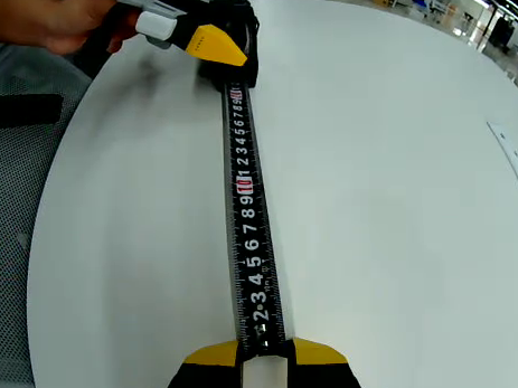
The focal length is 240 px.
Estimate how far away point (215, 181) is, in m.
0.165
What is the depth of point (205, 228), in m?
0.153
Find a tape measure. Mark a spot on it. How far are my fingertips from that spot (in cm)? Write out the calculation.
Where the fingertips would meet: pixel (273, 331), depth ≈ 12.5 cm
Tape measure: pixel (254, 276), depth ≈ 11.9 cm
Forward = object depth - fingertip depth = 11.9 - 12.5 = -0.6 cm
Right of the fingertips ≈ -1.0 cm
Down from the fingertips ≈ -3.4 cm
Straight-line distance = √(forward² + right² + down²) = √((-0.6)² + (-1.0)² + (-3.4)²) = 3.6 cm
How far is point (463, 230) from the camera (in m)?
0.153
